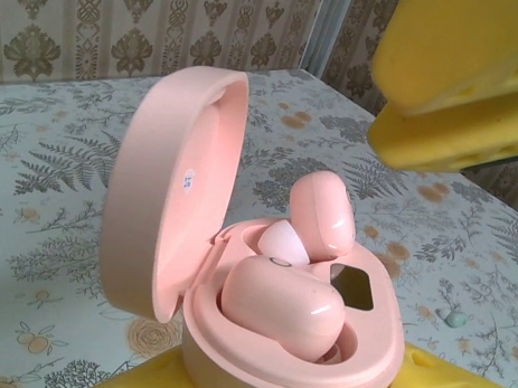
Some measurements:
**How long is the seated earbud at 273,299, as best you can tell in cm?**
2 cm.

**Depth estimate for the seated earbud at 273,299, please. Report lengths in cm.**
7 cm.

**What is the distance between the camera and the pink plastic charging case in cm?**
8 cm.

